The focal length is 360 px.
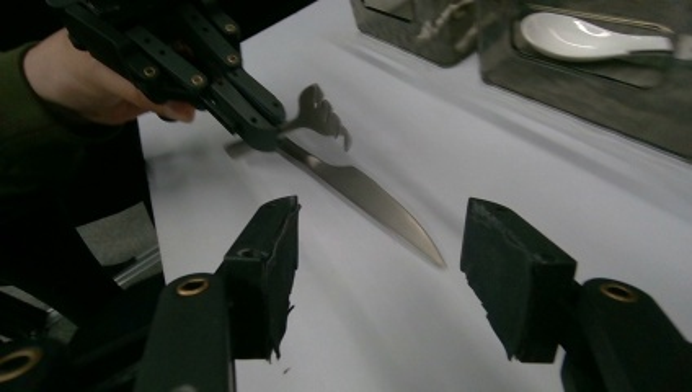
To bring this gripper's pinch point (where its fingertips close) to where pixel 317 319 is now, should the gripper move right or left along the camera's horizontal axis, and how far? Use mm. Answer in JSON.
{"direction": "left", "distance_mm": 23}

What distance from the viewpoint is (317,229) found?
8.66 inches

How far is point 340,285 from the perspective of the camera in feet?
0.619

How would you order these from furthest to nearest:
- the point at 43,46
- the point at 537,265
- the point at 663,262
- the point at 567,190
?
the point at 43,46 > the point at 567,190 > the point at 663,262 > the point at 537,265

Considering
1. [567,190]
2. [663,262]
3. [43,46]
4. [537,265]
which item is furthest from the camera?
[43,46]

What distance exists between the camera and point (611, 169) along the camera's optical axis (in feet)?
0.592

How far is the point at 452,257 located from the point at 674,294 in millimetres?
85

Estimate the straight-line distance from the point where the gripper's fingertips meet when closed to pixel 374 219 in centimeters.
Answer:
9.7

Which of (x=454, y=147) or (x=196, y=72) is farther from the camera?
(x=454, y=147)

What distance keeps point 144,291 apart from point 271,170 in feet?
0.567

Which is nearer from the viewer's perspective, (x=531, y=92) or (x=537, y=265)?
(x=537, y=265)

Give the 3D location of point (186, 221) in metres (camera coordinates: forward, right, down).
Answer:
(0.269, -0.120, 0.019)

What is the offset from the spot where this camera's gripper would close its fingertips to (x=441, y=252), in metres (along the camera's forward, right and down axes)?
(0.069, 0.040, 0.022)

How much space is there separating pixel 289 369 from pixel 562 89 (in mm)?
214

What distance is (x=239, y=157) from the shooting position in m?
0.302

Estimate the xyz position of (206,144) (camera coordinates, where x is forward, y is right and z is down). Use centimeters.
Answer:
(33.5, -13.2, -4.9)

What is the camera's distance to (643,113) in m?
0.173

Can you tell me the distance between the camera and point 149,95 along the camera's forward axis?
180 millimetres

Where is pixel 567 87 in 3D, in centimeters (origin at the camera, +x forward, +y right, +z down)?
(20.2, 12.7, -6.2)

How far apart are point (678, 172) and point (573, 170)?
0.138ft

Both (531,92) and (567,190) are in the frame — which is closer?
(567,190)

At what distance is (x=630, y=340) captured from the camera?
0.053 m

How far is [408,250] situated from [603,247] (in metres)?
0.087

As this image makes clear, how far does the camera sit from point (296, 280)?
0.200 m

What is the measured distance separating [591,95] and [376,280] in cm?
15.4

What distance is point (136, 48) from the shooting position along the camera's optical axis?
17.8 centimetres

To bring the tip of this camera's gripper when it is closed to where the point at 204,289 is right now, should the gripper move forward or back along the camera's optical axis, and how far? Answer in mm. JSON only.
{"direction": "back", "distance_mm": 48}
